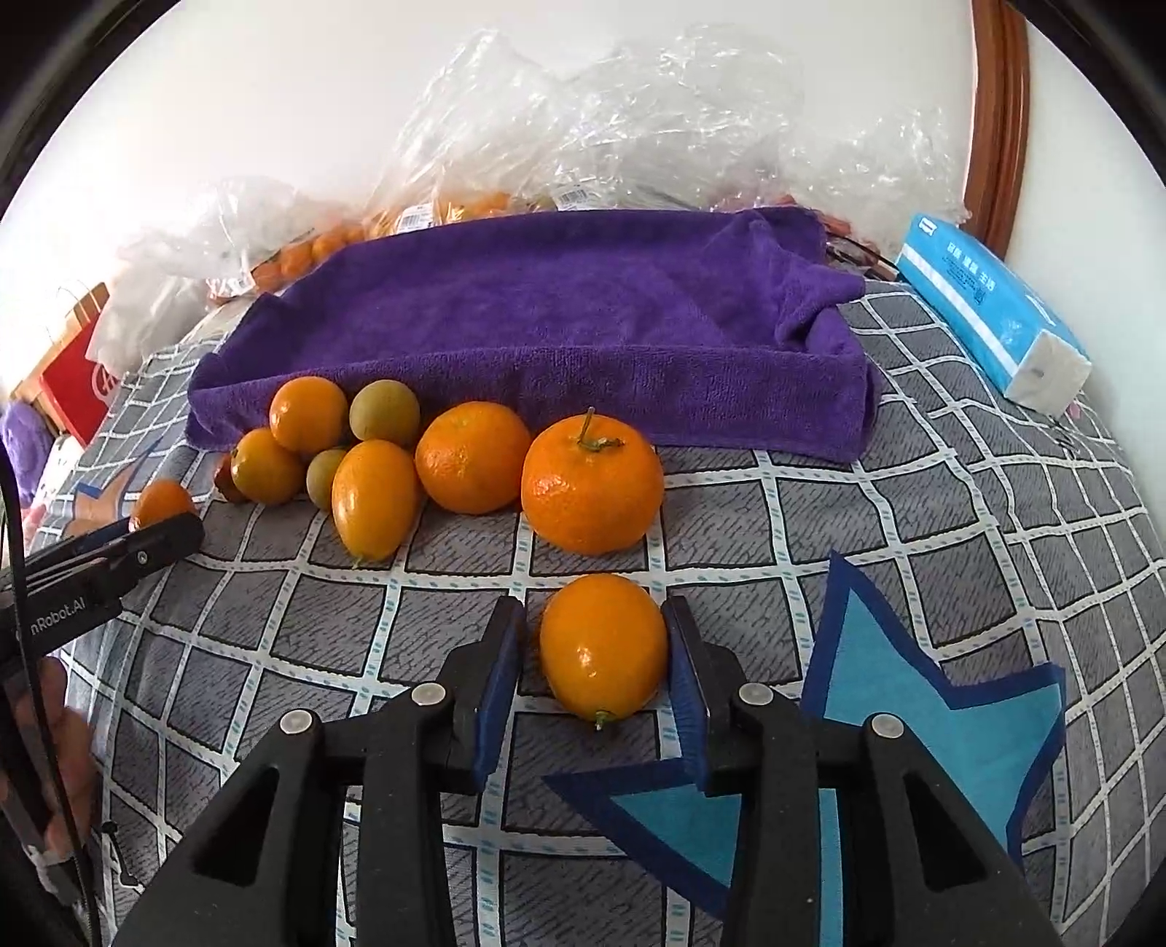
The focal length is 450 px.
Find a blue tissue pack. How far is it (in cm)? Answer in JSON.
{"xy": [933, 251], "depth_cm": 21.1}
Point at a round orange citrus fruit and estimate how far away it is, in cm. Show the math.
Position in the image: (592, 478)
Endpoints: (526, 457), (656, 512)
Size in the image = √((656 − 526)² + (512 − 457)²) = 141 px
Real size ≈ 4.0 cm
Depth = focal length × real size / size in the image = 450 × 4.0 / 141 = 12.8 cm
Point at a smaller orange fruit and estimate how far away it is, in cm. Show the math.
Position in the image: (601, 632)
Endpoints: (543, 673), (663, 621)
Size in the image = √((663 − 543)² + (673 − 621)²) = 131 px
Real size ≈ 3.1 cm
Depth = focal length × real size / size in the image = 450 × 3.1 / 131 = 10.6 cm
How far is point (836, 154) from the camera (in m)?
0.289
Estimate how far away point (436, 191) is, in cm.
33.0
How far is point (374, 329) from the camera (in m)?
0.244
